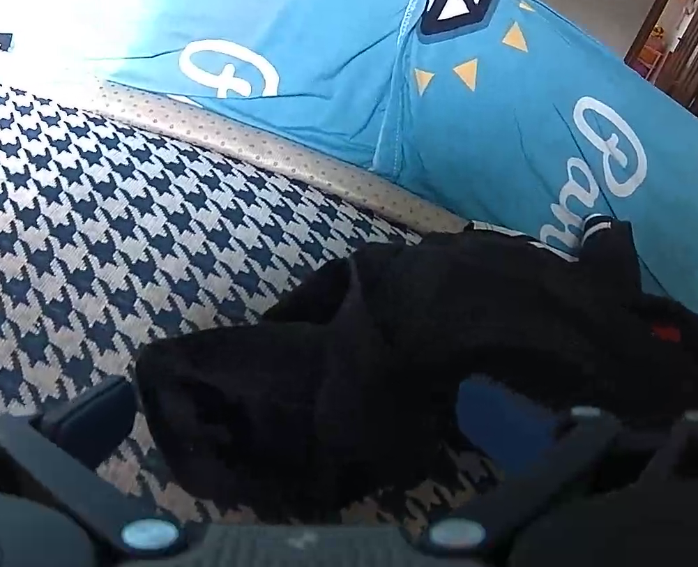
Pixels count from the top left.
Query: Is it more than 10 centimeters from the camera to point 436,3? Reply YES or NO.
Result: YES
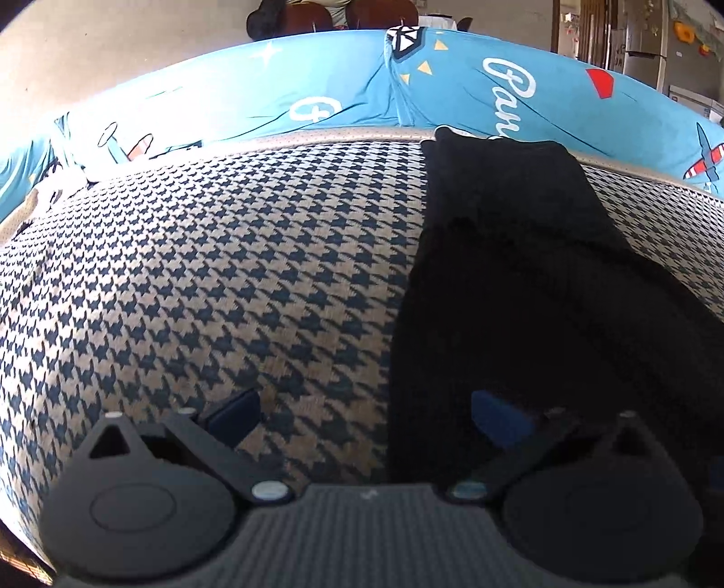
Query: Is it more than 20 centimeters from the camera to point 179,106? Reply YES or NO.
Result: YES
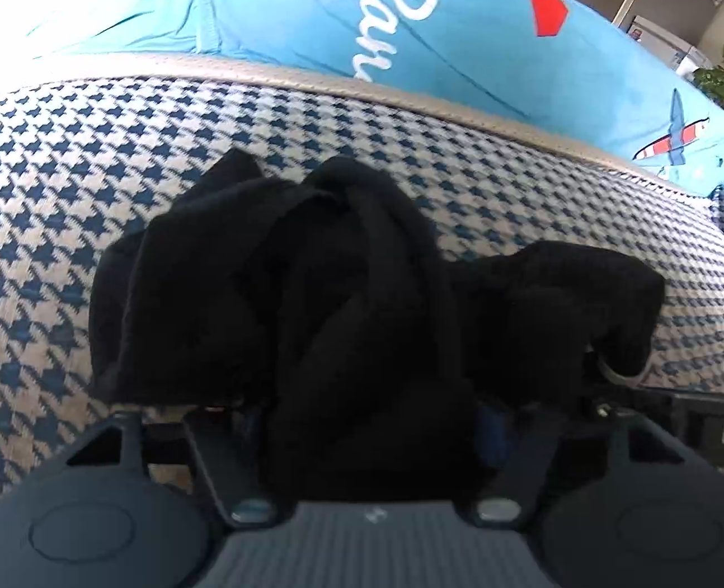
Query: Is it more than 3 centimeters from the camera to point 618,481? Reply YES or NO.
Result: YES
